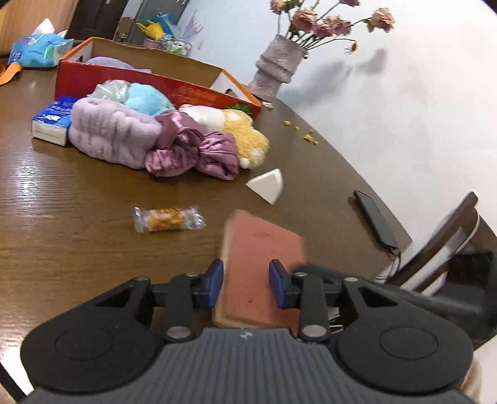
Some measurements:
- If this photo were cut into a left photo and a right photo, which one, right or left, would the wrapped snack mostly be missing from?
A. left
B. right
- B.
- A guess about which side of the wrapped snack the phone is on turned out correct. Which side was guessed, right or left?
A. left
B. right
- B.
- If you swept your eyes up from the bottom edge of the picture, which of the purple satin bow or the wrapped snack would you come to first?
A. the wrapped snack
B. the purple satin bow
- A.
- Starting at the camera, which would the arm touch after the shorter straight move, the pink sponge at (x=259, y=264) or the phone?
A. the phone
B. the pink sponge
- B.
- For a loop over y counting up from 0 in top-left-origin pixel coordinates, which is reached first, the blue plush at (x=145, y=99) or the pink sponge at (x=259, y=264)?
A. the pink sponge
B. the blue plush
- B.
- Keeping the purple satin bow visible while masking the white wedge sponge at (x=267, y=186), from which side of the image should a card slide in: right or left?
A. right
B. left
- A.
